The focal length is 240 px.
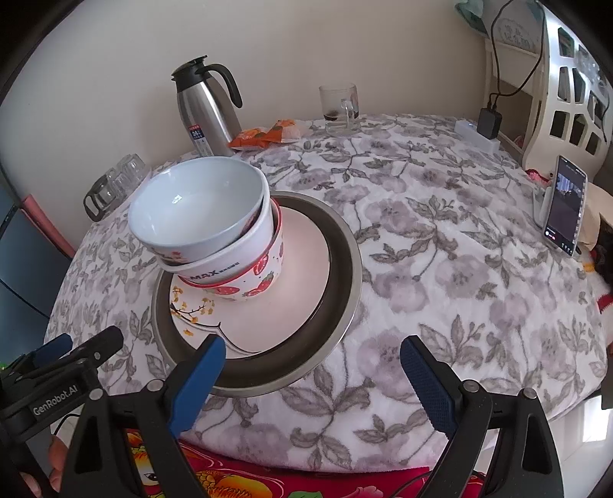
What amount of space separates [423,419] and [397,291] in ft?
0.463

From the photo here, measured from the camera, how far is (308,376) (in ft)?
0.716

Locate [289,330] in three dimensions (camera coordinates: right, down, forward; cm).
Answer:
(-1.7, 5.0, 18.9)

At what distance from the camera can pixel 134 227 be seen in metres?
0.134

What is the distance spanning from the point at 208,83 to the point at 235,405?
0.603 metres

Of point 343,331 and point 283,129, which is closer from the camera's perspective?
point 343,331

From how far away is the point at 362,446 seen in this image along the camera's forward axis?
168 millimetres

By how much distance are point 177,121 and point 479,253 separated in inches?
32.48

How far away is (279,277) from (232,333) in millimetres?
73

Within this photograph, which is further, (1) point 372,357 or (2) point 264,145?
(2) point 264,145

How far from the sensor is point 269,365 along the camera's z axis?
0.573ft

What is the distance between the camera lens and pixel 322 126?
0.503 metres

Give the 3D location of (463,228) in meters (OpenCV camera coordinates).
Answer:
(0.211, -0.058, 0.274)

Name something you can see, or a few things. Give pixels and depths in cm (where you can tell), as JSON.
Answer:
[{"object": "pink flowered plate", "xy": [303, 276], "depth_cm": 21.9}, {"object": "strawberry-print bowl", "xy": [264, 276], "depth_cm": 20.1}, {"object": "phone", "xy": [565, 207]}, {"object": "white bowl", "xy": [199, 207], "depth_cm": 19.1}, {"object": "large grey-rimmed plate", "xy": [345, 276], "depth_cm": 20.4}, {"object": "glass mug", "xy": [341, 104]}]

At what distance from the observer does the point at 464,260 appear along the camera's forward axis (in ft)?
0.817

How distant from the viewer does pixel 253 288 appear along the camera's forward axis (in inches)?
8.00

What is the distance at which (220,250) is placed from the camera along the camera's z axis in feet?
0.497

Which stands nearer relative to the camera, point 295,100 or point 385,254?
point 385,254
